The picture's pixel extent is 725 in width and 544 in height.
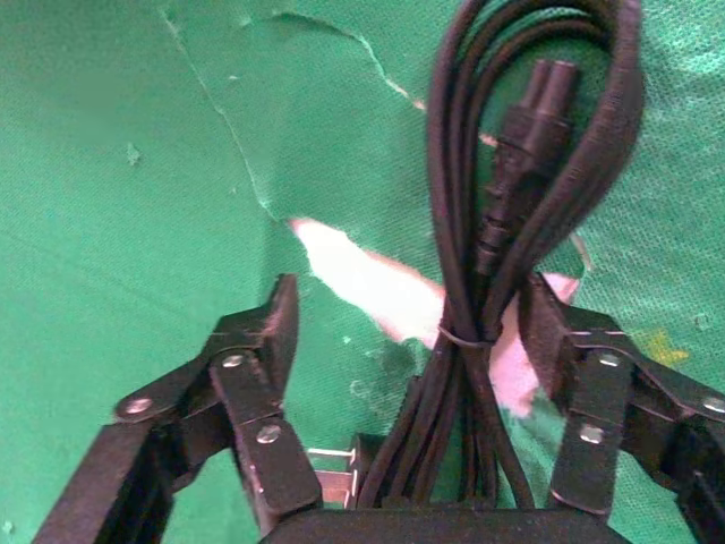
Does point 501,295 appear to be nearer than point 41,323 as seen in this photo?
Yes

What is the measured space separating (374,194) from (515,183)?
54 mm

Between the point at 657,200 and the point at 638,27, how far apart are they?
48 mm

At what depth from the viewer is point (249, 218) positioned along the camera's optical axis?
0.202 m

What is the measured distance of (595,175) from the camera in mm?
133

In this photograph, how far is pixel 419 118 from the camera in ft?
0.532

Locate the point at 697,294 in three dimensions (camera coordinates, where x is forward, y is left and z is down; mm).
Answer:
(146, -102, 7)

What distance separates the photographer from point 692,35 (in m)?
0.127

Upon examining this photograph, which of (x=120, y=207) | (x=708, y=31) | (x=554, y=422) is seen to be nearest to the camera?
(x=708, y=31)

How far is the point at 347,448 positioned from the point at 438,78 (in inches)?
6.30

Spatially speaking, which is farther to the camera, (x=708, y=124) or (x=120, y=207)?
(x=120, y=207)

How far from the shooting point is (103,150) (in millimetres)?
219

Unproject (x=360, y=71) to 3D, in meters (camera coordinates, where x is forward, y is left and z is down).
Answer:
(0.165, 0.000, -0.067)

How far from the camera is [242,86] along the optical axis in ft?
0.600

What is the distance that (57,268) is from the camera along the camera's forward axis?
260mm

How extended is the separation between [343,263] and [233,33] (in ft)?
0.299

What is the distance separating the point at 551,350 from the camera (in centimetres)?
13.3

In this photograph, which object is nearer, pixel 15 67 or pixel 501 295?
pixel 501 295

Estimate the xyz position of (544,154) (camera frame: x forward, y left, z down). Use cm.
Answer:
(13.8, -5.2, -3.3)

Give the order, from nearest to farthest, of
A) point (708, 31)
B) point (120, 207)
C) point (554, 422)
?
point (708, 31)
point (554, 422)
point (120, 207)

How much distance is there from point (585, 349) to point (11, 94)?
0.260 metres

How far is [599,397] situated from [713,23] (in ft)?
0.338

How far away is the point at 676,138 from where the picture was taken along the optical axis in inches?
5.32
